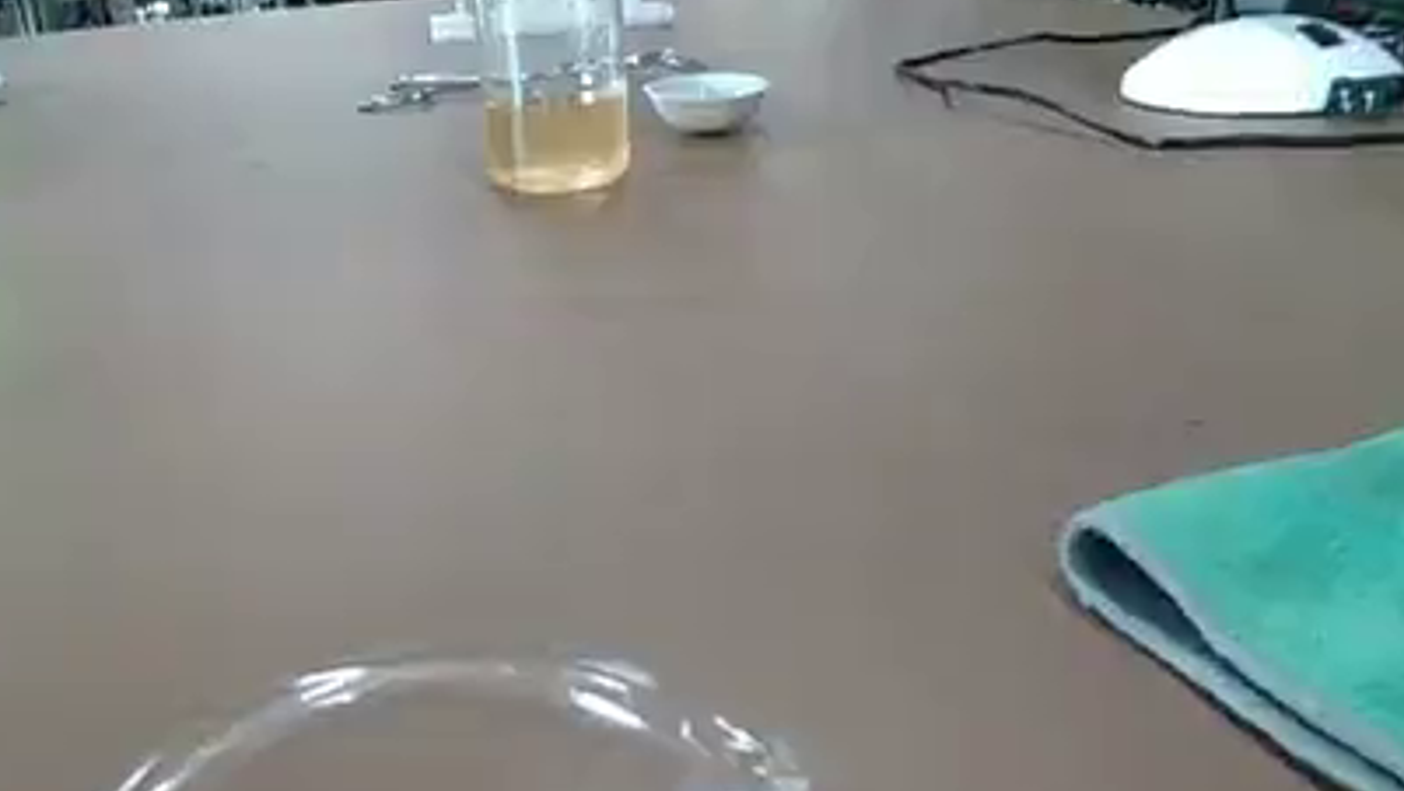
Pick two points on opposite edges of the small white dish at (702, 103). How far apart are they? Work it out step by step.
Real size: about 5.6 cm
Opposite edges: (652, 103), (758, 103)
Size in the image = 758 - 652 = 106 px
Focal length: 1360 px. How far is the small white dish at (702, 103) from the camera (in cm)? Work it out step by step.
Depth = focal length * real size / size in the image = 1360 * 5.6 / 106 = 71.8 cm
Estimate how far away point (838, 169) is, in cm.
64.7
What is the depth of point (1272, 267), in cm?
46.5
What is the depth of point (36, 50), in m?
1.454
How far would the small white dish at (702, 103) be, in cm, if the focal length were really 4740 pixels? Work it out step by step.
Depth = focal length * real size / size in the image = 4740 * 5.6 / 106 = 250.4 cm
